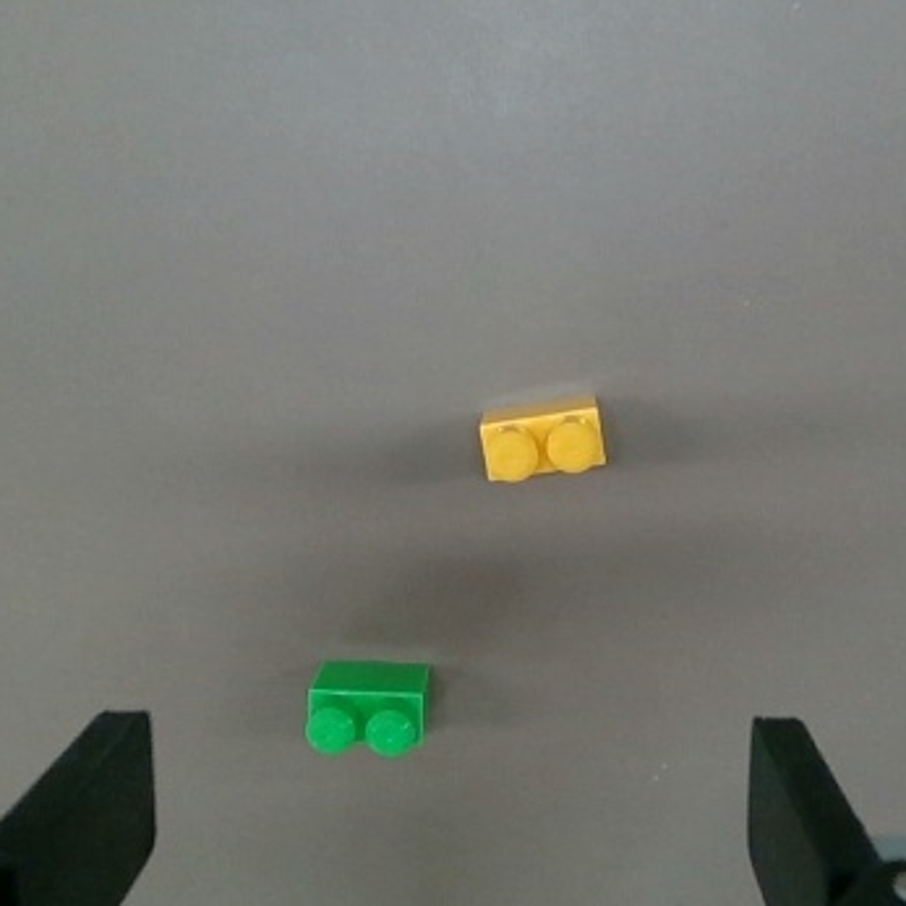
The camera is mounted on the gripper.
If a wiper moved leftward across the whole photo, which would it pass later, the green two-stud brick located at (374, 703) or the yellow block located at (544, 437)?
The green two-stud brick.
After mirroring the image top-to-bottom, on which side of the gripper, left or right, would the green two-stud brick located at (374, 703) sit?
Left.
